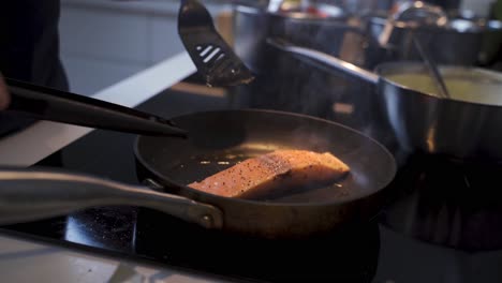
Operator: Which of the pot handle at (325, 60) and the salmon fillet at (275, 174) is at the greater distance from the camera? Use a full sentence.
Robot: Seen from the camera, of the pot handle at (325, 60) and the salmon fillet at (275, 174) the further one is the pot handle.
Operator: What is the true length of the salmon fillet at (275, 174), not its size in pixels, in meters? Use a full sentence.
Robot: The span of the salmon fillet at (275, 174) along its longest direction is 0.140 m.
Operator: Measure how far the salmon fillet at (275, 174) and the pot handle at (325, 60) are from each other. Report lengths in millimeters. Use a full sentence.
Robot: The vector from the salmon fillet at (275, 174) to the pot handle at (325, 60) has a length of 242 mm.
